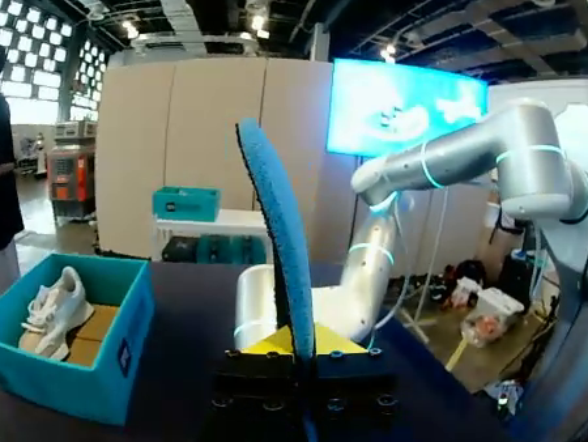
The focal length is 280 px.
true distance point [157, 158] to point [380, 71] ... 1.76 m
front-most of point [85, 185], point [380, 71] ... point [380, 71]
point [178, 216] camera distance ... 1.55 m
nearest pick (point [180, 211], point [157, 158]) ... point [180, 211]
